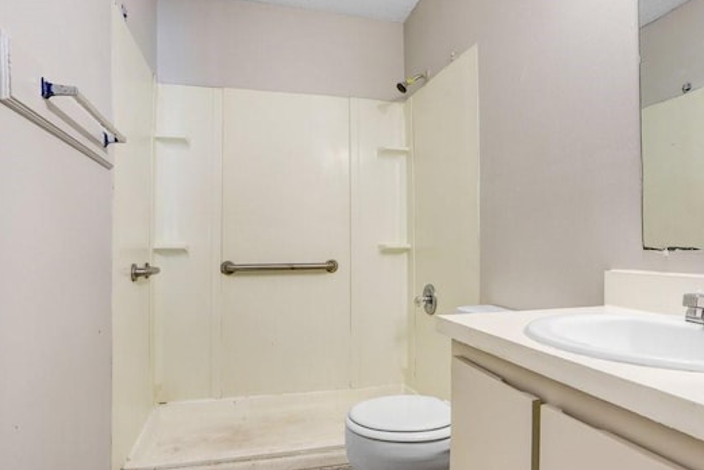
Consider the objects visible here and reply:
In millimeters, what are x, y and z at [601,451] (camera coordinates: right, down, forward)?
(324, 281, 557)

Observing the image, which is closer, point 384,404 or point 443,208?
point 384,404

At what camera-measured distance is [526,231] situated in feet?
5.22

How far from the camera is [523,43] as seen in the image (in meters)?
1.61

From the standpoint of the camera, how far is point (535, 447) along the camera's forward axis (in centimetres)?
68

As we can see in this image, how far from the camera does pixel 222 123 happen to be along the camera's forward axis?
98.3 inches

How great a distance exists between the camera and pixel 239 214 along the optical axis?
2.50 m

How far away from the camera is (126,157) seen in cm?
185

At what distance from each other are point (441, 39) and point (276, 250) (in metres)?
1.42

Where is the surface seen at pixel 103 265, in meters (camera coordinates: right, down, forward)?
(-0.84, 0.10, 1.54)

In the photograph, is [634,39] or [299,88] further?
[299,88]

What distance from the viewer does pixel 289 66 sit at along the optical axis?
2.60m

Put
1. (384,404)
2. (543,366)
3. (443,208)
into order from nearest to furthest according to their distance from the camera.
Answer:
(543,366)
(384,404)
(443,208)

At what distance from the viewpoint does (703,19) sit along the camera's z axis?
994 millimetres

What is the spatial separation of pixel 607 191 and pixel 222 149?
1.94 m

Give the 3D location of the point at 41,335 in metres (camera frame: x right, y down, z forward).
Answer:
(-0.73, 0.24, 1.07)

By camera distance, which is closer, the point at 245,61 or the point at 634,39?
the point at 634,39

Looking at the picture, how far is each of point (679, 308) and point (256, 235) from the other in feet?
6.59

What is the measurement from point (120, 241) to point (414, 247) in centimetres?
151

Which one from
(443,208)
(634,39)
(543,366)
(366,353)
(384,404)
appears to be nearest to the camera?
(543,366)

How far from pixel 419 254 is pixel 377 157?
0.65 metres

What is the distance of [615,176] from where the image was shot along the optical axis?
1.21 meters

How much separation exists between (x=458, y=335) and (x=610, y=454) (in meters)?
0.39
